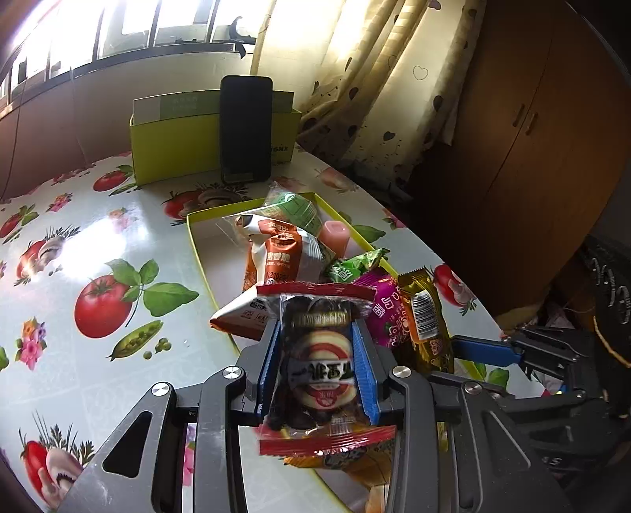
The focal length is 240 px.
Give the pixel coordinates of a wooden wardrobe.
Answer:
(532, 138)

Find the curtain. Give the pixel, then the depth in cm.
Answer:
(375, 98), 59.5 cm

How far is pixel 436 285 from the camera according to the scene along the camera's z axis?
0.890 ft

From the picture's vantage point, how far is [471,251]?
78.5 centimetres

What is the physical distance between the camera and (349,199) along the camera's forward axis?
0.361 metres

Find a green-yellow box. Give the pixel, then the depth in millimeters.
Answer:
[178, 146], 270 millimeters

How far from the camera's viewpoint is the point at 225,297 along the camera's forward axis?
0.193 m

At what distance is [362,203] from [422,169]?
26.59 inches

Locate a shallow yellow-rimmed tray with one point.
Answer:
(197, 237)

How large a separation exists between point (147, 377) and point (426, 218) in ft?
3.292

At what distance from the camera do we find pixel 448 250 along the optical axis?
2.840 ft

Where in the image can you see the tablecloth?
(99, 244)

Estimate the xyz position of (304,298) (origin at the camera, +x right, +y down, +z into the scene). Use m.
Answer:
(-0.005, 0.016, 0.119)

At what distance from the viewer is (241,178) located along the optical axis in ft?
1.047

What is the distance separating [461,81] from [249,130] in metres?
0.815

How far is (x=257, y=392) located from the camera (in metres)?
0.072

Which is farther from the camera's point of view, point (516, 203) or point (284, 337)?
point (516, 203)

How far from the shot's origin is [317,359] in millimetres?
104

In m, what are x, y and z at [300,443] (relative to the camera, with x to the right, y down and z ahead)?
(-0.006, 0.075, 0.081)

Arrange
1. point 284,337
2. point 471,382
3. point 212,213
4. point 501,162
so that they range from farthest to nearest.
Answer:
point 501,162
point 212,213
point 284,337
point 471,382

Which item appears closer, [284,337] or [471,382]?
[471,382]

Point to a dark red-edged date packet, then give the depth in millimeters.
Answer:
[319, 367], 103 millimeters

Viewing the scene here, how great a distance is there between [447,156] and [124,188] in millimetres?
974
